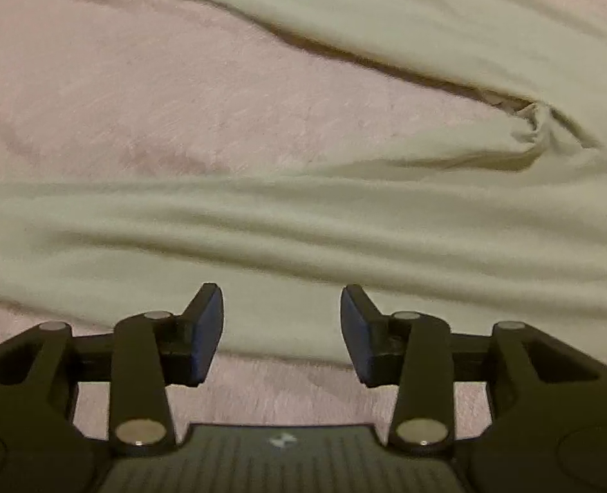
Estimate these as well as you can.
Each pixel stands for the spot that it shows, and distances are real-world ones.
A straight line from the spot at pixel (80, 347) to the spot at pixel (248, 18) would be 0.379 m long.
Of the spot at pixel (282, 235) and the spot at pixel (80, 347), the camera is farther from the spot at pixel (282, 235).
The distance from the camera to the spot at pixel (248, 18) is 0.397 m.
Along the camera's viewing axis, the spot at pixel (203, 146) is 0.365 m out.
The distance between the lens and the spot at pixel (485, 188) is 0.343 m.
